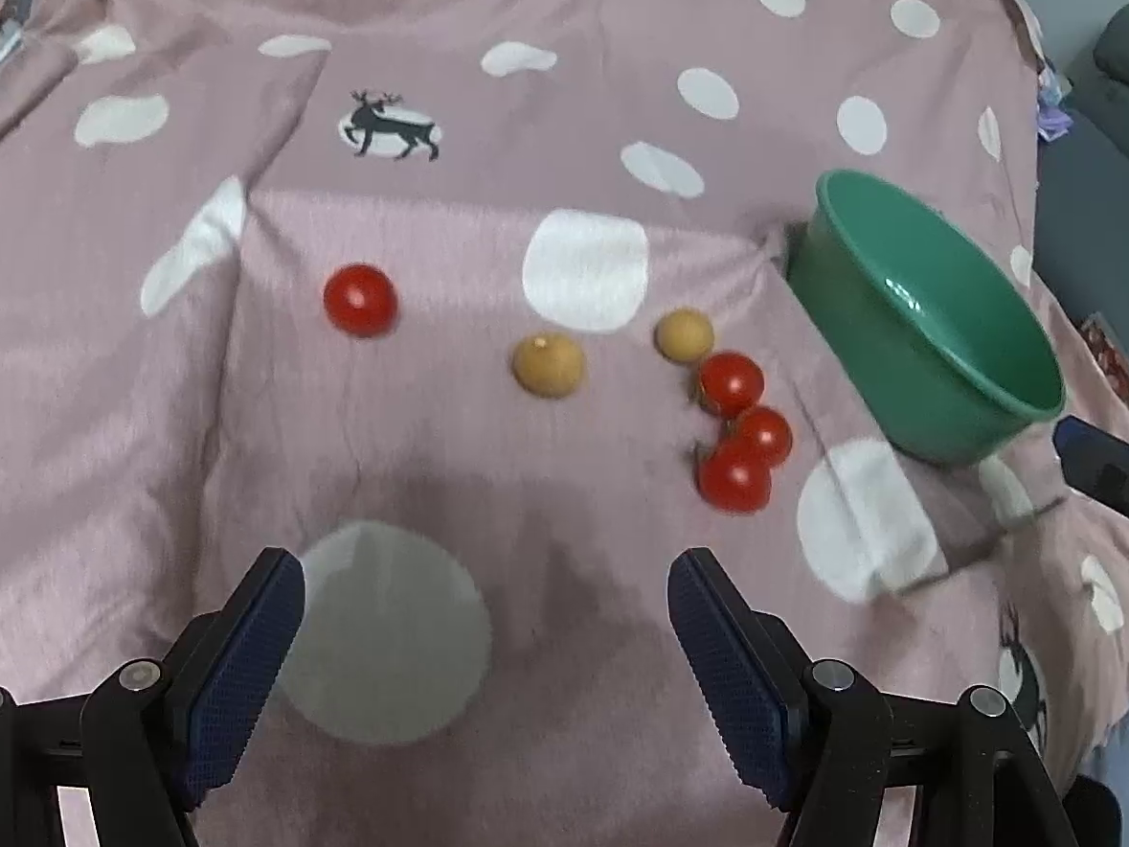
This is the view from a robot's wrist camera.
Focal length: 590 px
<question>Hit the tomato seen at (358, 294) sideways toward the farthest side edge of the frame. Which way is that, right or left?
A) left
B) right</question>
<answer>B)</answer>
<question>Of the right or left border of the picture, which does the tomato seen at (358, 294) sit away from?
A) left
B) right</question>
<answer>B)</answer>
